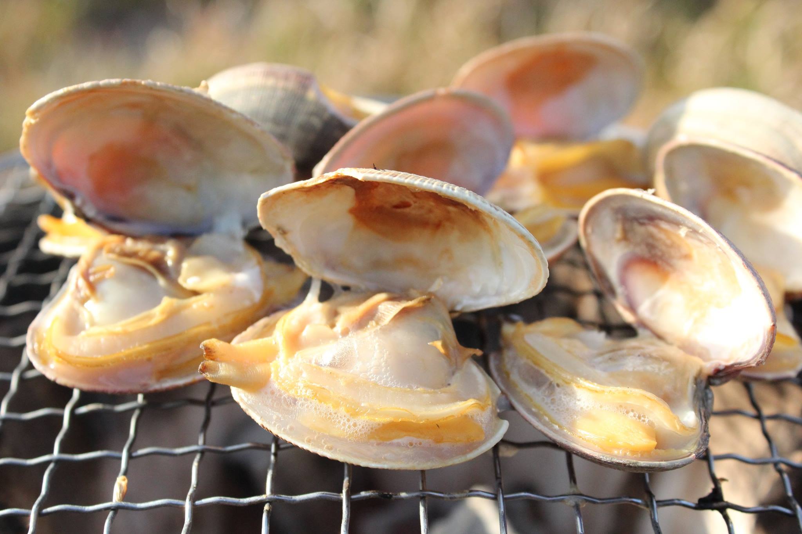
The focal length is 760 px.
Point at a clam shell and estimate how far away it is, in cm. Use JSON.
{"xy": [405, 236], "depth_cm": 11.5}
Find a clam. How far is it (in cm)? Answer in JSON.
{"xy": [383, 322], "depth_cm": 10.7}
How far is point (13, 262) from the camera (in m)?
0.152
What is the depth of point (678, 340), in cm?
11.5
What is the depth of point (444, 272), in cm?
11.5
